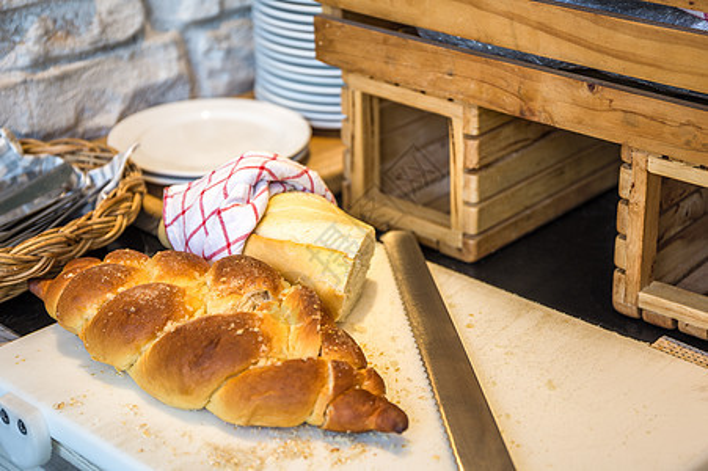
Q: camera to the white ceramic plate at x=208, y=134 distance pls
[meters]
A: 1.62 meters
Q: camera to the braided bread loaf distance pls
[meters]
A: 1.12 meters
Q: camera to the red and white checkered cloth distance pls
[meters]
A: 1.29 meters
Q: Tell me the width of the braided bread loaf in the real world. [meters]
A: 0.13 meters
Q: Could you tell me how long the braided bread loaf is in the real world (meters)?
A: 0.33 meters
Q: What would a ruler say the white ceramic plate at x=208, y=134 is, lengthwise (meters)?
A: 0.24 meters
